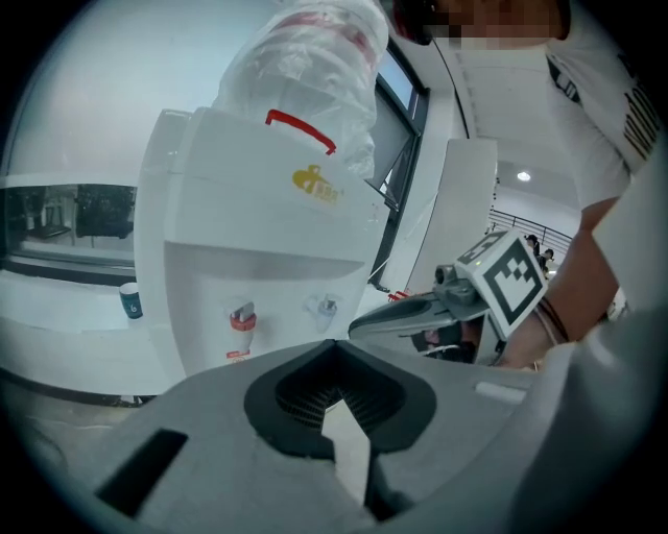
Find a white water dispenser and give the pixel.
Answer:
(261, 250)

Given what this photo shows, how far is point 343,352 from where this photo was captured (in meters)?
0.09

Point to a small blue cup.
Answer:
(129, 301)

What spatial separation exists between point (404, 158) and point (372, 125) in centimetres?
135.1

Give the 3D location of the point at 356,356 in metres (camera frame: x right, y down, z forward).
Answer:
(0.012, 0.050, 0.077)

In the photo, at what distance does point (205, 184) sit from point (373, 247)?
0.724 ft

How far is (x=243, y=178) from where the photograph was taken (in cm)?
10.4

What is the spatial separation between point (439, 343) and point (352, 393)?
9.3 centimetres

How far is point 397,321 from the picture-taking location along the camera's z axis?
135 millimetres

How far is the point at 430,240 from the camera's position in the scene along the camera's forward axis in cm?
112.6

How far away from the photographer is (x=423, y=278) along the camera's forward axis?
1.15 m

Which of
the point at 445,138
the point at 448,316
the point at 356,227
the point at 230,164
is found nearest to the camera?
the point at 230,164

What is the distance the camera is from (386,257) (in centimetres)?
137.4

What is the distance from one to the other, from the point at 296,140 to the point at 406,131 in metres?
1.62

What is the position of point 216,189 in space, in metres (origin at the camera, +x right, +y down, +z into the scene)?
(-0.087, -0.055, 0.094)

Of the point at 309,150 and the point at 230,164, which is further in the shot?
the point at 309,150

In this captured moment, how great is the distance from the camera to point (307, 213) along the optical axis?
148 mm

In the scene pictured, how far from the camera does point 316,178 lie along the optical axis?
0.14 meters

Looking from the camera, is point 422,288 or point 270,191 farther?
point 422,288
